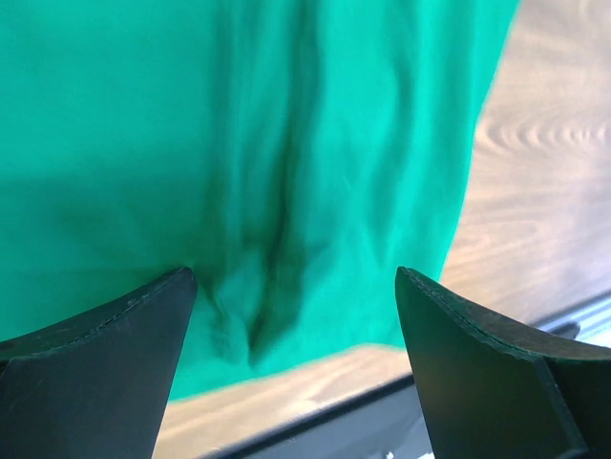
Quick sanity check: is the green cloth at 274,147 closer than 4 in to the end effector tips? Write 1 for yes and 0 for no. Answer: 1
